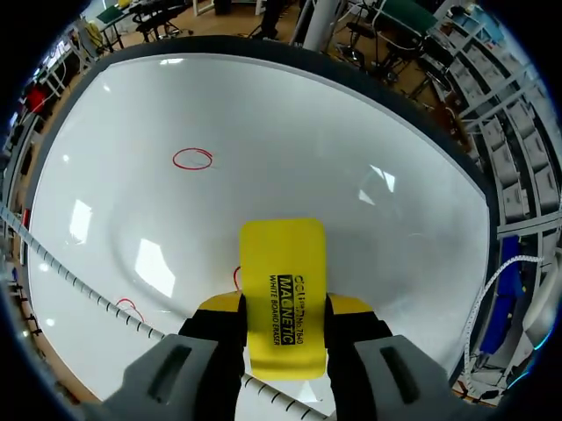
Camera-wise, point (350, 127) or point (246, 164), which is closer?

point (246, 164)

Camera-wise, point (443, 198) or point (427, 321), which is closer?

point (427, 321)

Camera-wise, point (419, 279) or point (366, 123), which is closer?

point (419, 279)

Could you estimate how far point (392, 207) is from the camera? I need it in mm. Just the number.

162

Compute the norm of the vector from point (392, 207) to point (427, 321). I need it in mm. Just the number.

153

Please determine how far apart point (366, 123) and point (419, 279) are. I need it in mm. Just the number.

183

